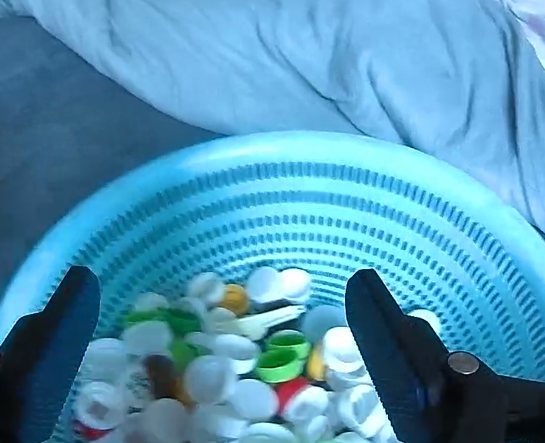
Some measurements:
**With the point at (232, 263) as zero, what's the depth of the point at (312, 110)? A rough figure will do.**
~137mm

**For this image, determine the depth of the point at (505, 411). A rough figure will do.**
~66mm

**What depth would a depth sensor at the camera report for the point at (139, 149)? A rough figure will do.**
~533mm

